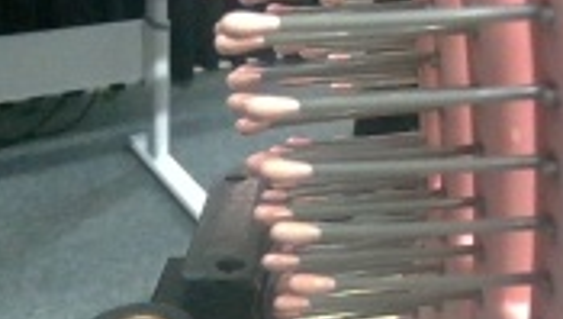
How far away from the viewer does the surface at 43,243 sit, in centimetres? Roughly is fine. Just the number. 154
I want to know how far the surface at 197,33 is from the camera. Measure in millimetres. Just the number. 2253
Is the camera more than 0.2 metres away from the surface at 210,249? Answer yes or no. No
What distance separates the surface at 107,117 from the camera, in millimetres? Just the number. 2072
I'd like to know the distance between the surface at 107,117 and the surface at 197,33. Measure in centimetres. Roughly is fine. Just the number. 41
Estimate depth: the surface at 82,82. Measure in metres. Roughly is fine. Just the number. 1.68
